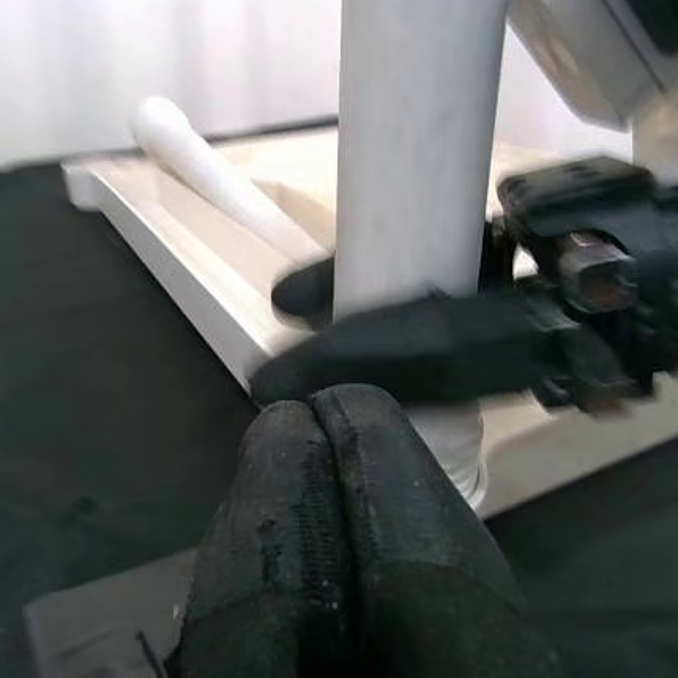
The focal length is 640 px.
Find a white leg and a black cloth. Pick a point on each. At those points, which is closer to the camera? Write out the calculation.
White leg: pixel (423, 33), depth ≈ 14.0 cm
Black cloth: pixel (7, 428), depth ≈ 29.2 cm
Depths: 14.0 < 29.2
Closer: white leg
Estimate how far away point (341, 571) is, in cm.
6.2
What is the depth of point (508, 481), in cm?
23.0
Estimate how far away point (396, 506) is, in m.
0.066
